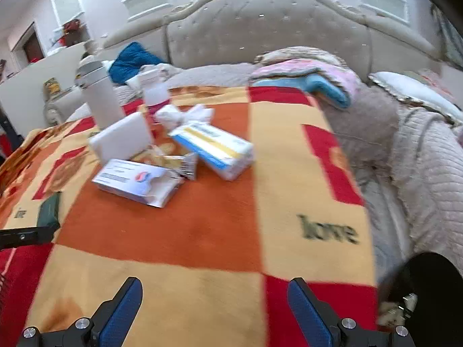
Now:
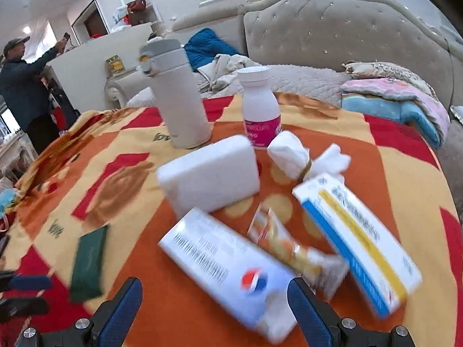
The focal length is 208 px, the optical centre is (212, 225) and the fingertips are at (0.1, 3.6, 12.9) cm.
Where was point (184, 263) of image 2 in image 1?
[106, 185]
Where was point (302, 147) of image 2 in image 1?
[177, 111]
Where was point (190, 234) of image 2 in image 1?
[108, 170]
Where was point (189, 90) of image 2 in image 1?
[111, 94]
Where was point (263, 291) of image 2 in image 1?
[148, 178]
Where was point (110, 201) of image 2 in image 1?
[60, 180]
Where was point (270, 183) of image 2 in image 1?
[163, 139]
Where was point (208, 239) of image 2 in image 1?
[119, 168]
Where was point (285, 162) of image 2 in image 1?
[166, 122]
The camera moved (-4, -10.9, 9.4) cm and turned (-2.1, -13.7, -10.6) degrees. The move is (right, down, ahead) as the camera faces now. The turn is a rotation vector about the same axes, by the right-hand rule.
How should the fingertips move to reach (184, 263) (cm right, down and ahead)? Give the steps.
In image 1: (106, 185)
Lens distortion: too large to triangulate
Depth ~ 15.9 cm
Right of the camera = (x - centre x) * depth / focal length = (184 - 212) * 15.9 / 208 = -2.1 cm
Down from the camera = (y - centre y) * depth / focal length = (263 - 225) * 15.9 / 208 = 2.9 cm
From the fingertips = (right, down, depth) - fingertips = (-2.1, 2.9, 15.9) - (0.1, 3.6, 12.9) = (-2.2, -0.7, 3.0) cm
Between the fingers? no
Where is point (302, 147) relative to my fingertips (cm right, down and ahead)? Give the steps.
In image 1: (177, 111)
Lens distortion: too large to triangulate
Depth ~ 17.6 cm
Right of the camera ~ 8.7 cm
Down from the camera ~ -7.4 cm
From the fingertips = (right, down, depth) - fingertips = (8.7, -7.4, 17.6) - (0.1, 3.6, 12.9) = (8.6, -11.0, 4.7) cm
Between the fingers? no
